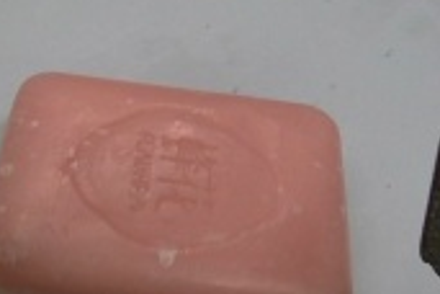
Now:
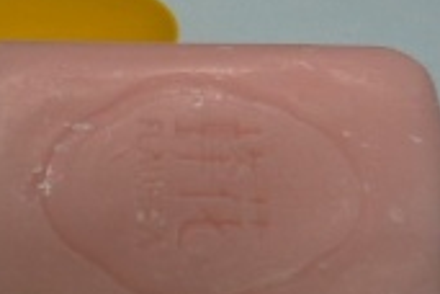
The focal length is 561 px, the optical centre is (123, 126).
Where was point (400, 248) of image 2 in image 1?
moved
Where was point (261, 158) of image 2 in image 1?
moved
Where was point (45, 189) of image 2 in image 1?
moved
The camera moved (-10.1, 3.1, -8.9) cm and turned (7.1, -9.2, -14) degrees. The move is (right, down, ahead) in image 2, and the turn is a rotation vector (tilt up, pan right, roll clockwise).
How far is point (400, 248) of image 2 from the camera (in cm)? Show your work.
Same point in image 1: it moved, so can't triangulate
Estimated depth ≈ 7.0 cm
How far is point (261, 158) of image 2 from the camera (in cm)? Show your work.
Same point in image 1: it moved, so can't triangulate
Estimated depth ≈ 7.5 cm
